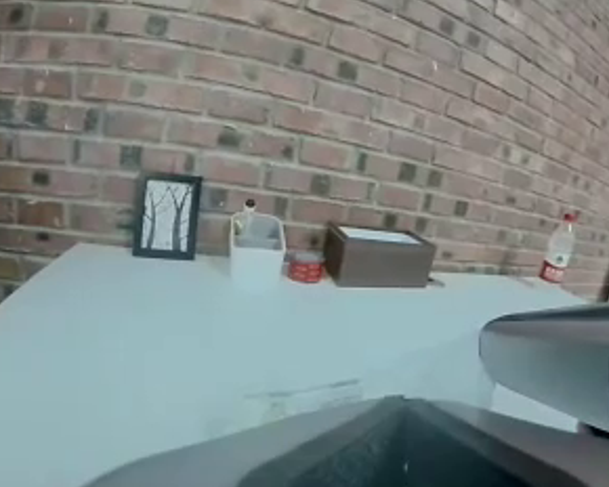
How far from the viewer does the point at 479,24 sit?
581 millimetres

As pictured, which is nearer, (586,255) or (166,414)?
(166,414)

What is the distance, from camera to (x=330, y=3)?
53.6 centimetres

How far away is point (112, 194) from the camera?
586mm

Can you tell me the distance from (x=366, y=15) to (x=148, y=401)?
70.6 centimetres

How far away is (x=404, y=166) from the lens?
0.667 metres

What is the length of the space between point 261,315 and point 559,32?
1.054 m

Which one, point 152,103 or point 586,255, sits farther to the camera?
point 586,255

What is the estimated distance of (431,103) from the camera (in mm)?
629

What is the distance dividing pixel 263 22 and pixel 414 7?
0.317m

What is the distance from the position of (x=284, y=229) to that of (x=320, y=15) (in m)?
0.430

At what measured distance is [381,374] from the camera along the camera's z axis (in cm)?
35.3

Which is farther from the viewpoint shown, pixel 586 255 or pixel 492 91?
pixel 586 255

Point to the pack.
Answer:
(301,391)

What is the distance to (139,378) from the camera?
0.307 metres

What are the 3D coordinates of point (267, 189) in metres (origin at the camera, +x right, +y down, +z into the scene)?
(-0.074, -0.104, 0.636)

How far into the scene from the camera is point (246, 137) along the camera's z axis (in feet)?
1.966

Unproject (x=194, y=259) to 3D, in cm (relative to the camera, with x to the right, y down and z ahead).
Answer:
(-20.7, 2.9, 61.0)
